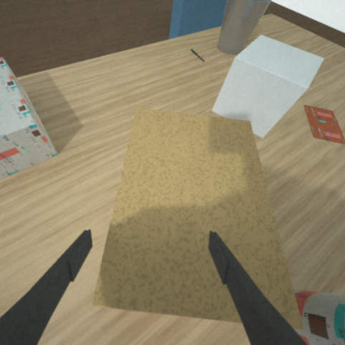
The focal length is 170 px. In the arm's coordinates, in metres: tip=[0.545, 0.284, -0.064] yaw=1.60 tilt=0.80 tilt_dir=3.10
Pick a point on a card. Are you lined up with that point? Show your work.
Card: at (324, 124)
Going straight down, the gripper lands at: (149, 239)
Gap right in the picture ≈ 0.309 m
Gap up in the picture ≈ 0.213 m
Picture right, in the arm's axes = (cos(yaw), sin(yaw)) = (cos(1.60), sin(1.60)) = (-0.029, 1.000)
Picture up, in the arm's axes = (-sin(yaw), cos(yaw)) = (-1.000, -0.029)
Move = gap right × picture right + gap up × picture up = 0.309 × (-0.029, 1.000) + 0.213 × (-1.000, -0.029) = (-0.222, 0.303) m
Target = tip + move = (0.545, 0.284) + (-0.222, 0.303) = (0.323, 0.587) m
Distance to move = √((-0.222)² + 0.303²) = 0.376 m
Lined up (within 0.02 m)? 0.376 ≥ 0.02, so no
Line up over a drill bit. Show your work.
Drill bit: at (197, 54)
Going straight down, the gripper lands at: (149, 239)
Gap right in the picture ≈ 0.101 m
Gap up in the picture ≈ 0.414 m
Picture right, in the arm's axes = (cos(yaw), sin(yaw)) = (cos(1.60), sin(1.60)) = (-0.029, 1.000)
Picture up, in the arm's axes = (-sin(yaw), cos(yaw)) = (-1.000, -0.029)
Move = gap right × picture right + gap up × picture up = 0.101 × (-0.029, 1.000) + 0.414 × (-1.000, -0.029) = (-0.417, 0.089) m
Target = tip + move = (0.545, 0.284) + (-0.417, 0.089) = (0.128, 0.373) m
Distance to move = √((-0.417)² + 0.089²) = 0.426 m
Lined up before the move (within 0.02 m)? 0.426 ≥ 0.02, so no
